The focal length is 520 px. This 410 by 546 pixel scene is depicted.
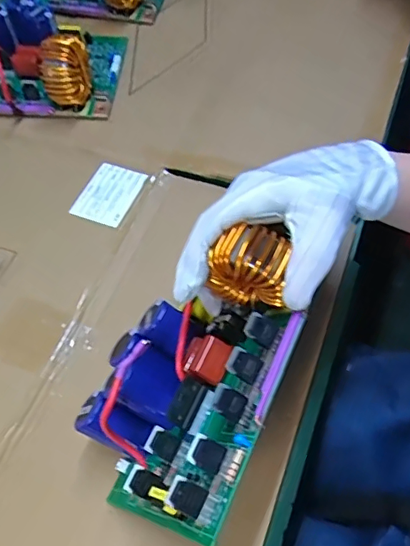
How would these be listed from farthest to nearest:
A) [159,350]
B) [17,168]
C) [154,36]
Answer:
[154,36] → [17,168] → [159,350]

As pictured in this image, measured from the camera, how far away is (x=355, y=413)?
455 mm

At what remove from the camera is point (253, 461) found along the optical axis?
376 mm

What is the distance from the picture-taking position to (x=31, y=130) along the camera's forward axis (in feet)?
1.89

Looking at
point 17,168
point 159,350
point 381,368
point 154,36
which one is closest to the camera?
point 159,350

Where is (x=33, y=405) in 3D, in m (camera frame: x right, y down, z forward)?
(-0.129, 0.102, 0.417)

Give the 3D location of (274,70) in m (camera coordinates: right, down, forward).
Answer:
(0.091, -0.255, 0.663)

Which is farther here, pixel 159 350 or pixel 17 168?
pixel 17 168

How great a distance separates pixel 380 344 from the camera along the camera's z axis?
1.16m

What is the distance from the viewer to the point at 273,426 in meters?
0.39

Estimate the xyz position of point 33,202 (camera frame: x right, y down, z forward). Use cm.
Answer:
(-16.3, -6.8, 53.4)

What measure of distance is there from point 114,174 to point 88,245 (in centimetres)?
8.6

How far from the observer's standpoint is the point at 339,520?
0.47 meters

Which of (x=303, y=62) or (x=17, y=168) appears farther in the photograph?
(x=303, y=62)

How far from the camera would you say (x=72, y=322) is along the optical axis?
453 mm

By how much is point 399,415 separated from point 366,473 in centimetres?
6.0

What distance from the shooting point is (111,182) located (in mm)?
531

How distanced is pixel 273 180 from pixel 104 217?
0.23 metres

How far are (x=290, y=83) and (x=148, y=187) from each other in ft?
0.91

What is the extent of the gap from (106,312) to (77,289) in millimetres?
37

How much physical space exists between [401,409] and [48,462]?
29.9 cm

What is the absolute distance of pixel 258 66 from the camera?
65.6 centimetres

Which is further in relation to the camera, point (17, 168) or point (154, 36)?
point (154, 36)
